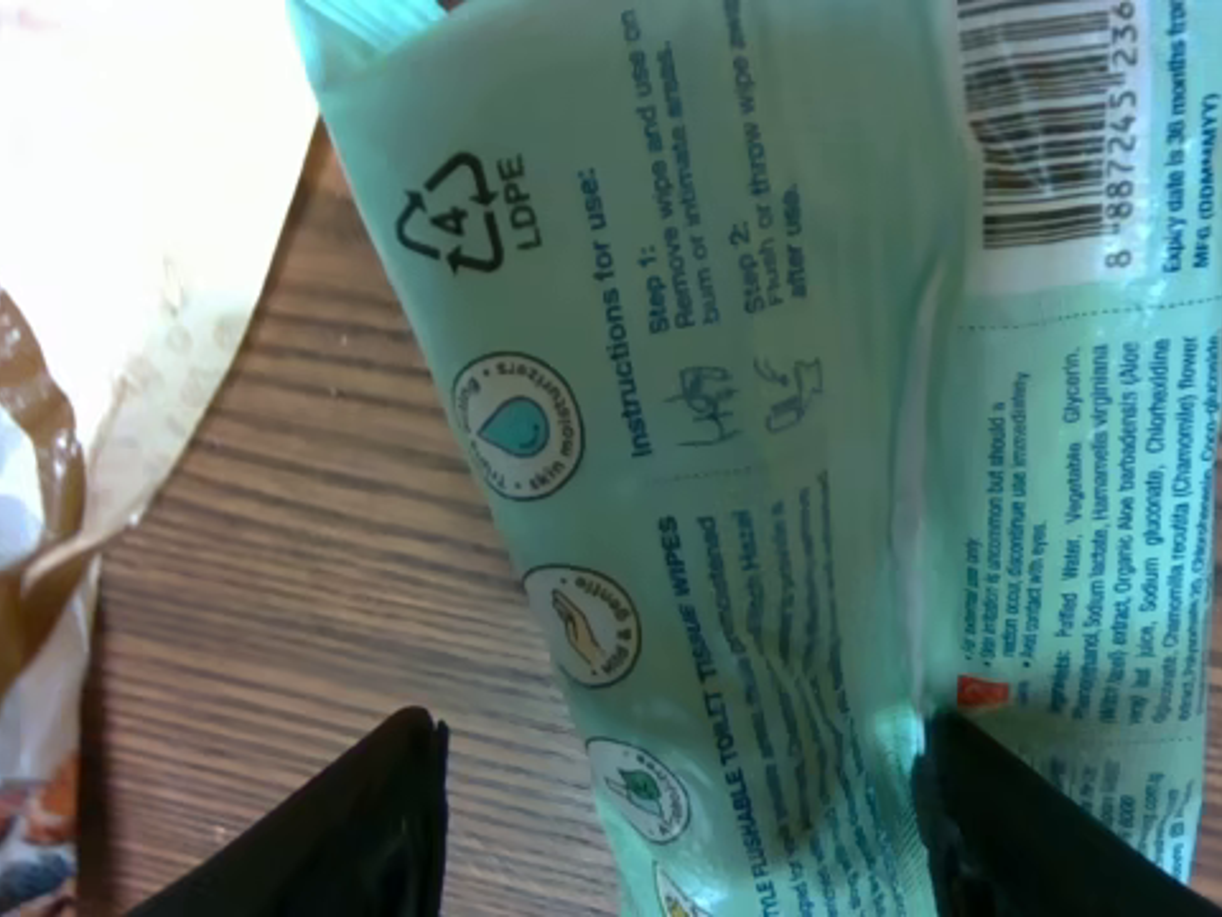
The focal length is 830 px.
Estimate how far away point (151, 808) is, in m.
0.139
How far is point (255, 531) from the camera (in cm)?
11.8
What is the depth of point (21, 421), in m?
0.100
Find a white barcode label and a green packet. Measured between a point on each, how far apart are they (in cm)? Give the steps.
White barcode label: pixel (1055, 52), depth ≈ 7.0 cm
Green packet: pixel (805, 250), depth ≈ 7.4 cm
Gap across the image ≈ 2.6 cm
Depth gap = 7.4 - 7.0 = 0.4 cm
Total distance = √(gap across the image² + depth gap²) = √(2.6² + 0.4²) = 2.6 cm
